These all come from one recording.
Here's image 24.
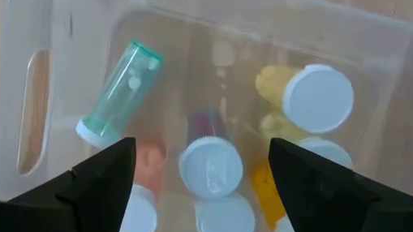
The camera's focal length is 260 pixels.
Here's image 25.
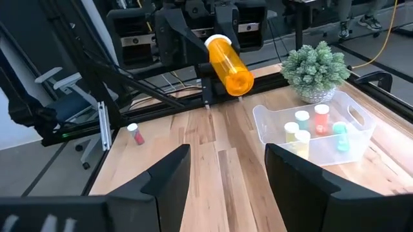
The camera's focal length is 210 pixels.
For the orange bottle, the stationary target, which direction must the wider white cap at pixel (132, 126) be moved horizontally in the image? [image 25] right
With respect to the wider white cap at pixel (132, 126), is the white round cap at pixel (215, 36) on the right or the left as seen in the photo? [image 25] right
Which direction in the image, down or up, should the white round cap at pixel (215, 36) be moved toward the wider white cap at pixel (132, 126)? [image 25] down
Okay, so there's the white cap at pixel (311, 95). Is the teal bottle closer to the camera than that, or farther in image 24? farther
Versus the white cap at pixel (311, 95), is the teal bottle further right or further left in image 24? left
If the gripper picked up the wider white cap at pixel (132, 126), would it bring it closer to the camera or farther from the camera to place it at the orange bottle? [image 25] closer
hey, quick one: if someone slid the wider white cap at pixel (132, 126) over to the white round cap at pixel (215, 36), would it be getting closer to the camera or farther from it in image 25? closer
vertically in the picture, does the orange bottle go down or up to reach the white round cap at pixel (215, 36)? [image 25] up
